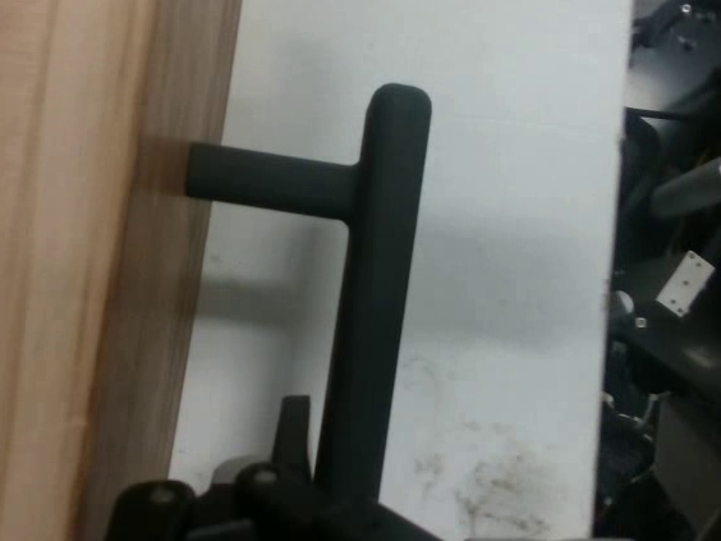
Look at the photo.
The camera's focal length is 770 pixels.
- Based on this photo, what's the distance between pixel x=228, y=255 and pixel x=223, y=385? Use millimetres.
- Just about 43 mm.
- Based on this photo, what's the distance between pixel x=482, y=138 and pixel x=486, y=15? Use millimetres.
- Just about 43 mm.
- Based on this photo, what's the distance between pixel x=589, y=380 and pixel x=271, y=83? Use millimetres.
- Just about 147 mm.
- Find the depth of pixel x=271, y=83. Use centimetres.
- The camera is 26.2 cm from pixel x=271, y=83.
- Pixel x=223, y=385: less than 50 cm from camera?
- yes
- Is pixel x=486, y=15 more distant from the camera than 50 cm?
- no
